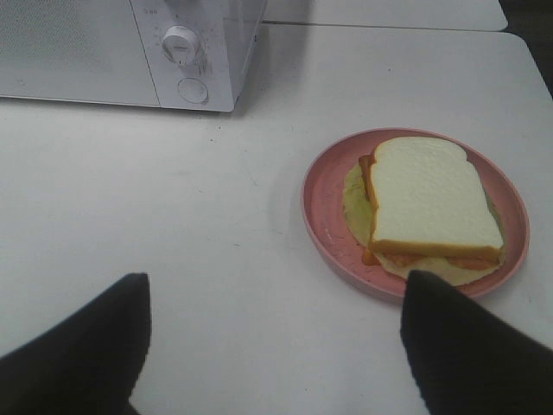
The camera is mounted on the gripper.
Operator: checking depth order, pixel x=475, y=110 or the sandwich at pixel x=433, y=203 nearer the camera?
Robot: sandwich at pixel x=433, y=203
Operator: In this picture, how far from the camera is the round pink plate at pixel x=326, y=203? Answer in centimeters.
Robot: 44.4
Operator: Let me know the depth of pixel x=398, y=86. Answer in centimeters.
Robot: 59.3
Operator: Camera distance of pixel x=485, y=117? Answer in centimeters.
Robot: 54.9
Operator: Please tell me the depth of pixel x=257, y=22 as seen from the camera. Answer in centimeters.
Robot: 63.3
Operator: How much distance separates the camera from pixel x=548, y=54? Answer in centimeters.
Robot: 167.7
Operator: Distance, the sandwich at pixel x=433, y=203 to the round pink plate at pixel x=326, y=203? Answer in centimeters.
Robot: 10.6
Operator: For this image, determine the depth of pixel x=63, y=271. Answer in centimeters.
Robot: 40.9
